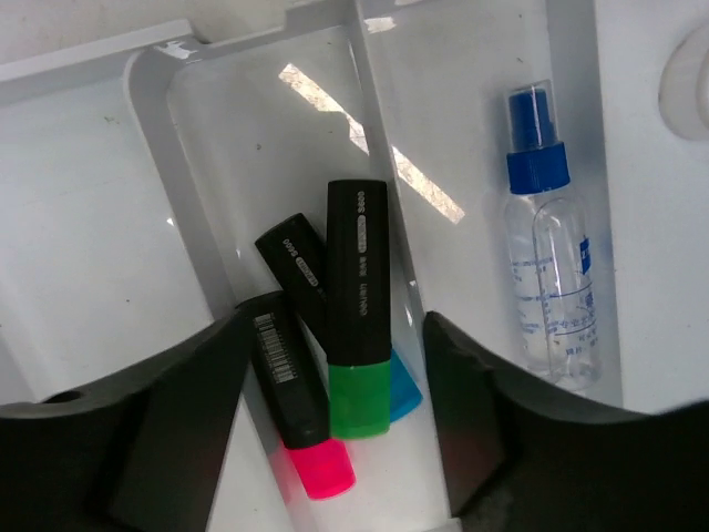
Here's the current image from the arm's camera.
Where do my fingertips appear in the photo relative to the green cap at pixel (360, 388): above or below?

above

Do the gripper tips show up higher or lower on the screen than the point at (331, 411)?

higher

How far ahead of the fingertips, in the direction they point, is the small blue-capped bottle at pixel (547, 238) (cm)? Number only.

4.0

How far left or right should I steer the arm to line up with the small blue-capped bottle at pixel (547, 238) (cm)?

right: 8.4

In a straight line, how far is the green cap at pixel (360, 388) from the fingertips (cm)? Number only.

4.2

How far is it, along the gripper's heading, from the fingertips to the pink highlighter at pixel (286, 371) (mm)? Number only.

5

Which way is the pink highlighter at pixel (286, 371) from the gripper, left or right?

left

